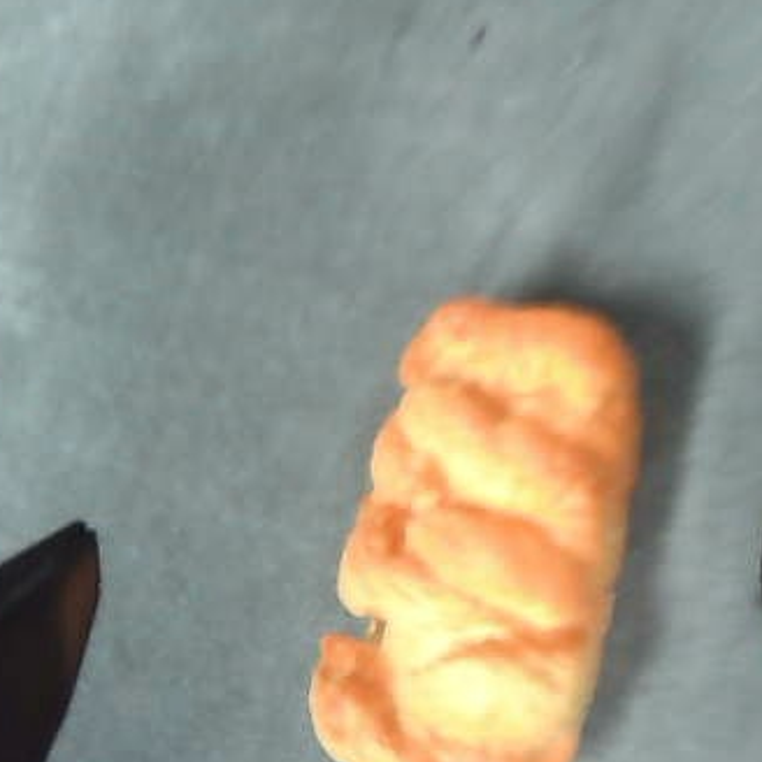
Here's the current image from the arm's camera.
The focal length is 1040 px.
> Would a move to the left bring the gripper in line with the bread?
No.
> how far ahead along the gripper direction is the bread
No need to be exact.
7 cm.
